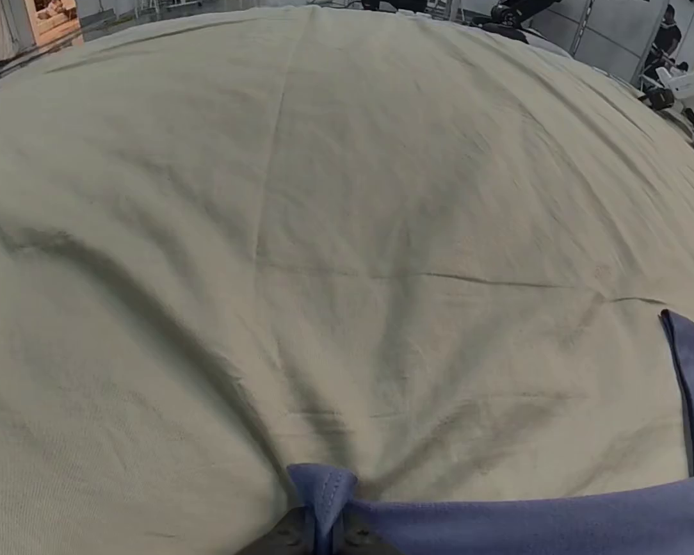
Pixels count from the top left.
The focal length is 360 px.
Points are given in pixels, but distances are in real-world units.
So how far is point x=582, y=159 from point x=168, y=310?
Around 30.6 centimetres.
how far away is point x=168, y=310 from the camera in this shot
11.9 centimetres, roughly.
is point x=19, y=424 further away than 20 centimetres from cam
no
What's the z-distance of point x=293, y=154 from the camera?
About 19.2 centimetres from the camera.
Check whether point x=268, y=207 lies at a greater depth than point x=582, y=159.
no
Figure out whether point x=531, y=234 or point x=295, y=271 is nearer the camera.
The nearer one is point x=295, y=271.
If you measured straight from point x=295, y=271 to point x=268, y=207 with a ruler, what would you get?
Approximately 4.1 centimetres.
